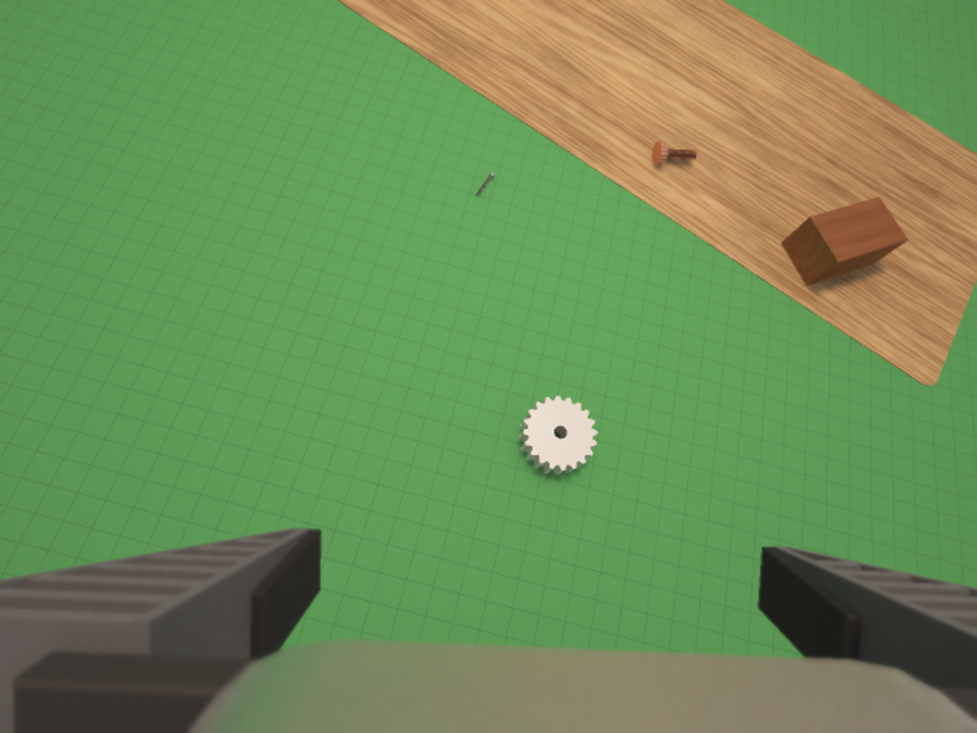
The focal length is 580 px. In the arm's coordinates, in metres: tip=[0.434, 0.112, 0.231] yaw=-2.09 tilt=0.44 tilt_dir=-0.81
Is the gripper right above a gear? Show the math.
Gear: pixel (568, 429)
Spot straight below the gripper: (447, 578)
Error right in the picture ~ 0.076 m
Error up in the picture ~ 0.097 m
Picture right, in the arm's axes = (cos(yaw), sin(yaw)) = (cos(-2.09), sin(-2.09)) = (-0.496, -0.868)
Picture up, in the arm's axes = (-sin(yaw), cos(yaw)) = (0.868, -0.496)
Move = error right * picture right + error up * picture up = 0.076 * (-0.496, -0.868) + 0.097 * (0.868, -0.496) = (0.047, -0.114) m
Target = tip + move = (0.434, 0.112) + (0.047, -0.114) = (0.481, -0.002) m
Distance to move = sqrt(0.047**2 + (-0.114)**2) = 0.123 m
Lined up (within 0.02 m)? 0.123 >= 0.02, so no
